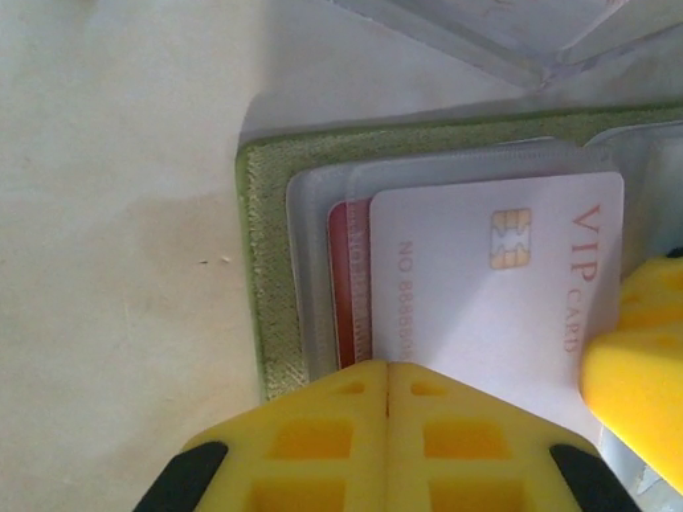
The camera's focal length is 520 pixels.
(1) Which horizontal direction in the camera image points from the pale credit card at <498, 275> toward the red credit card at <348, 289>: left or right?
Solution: left
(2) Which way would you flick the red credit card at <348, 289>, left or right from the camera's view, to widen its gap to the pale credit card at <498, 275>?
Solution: left
